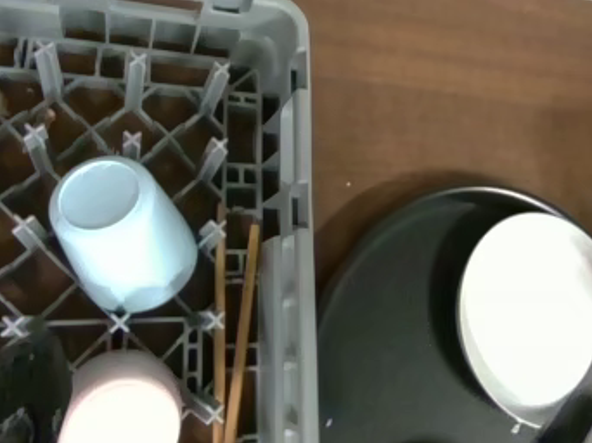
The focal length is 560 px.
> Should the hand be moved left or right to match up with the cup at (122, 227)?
Left!
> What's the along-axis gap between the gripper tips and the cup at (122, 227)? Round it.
Roughly 7 inches ahead of the tips.
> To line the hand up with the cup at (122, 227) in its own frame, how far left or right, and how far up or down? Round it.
Move 5 inches to the left and 4 inches down.
